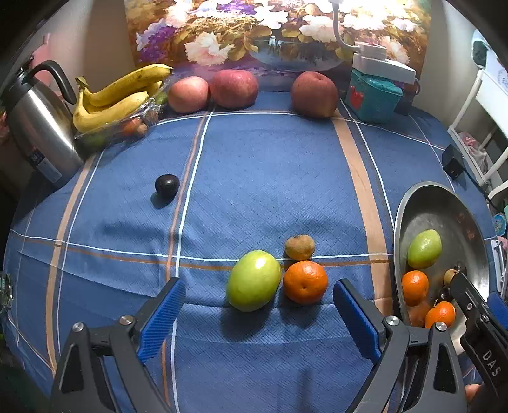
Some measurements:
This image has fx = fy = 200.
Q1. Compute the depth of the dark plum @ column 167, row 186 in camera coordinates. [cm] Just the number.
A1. 19.6

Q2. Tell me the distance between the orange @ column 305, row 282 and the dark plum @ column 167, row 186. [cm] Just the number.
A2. 17.0

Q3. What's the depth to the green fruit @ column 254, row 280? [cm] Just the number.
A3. 13.7

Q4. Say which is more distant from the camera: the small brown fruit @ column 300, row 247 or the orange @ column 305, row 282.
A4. small brown fruit

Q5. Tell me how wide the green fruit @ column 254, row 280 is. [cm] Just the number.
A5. 3.8

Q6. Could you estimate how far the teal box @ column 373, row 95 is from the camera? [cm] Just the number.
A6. 22.2

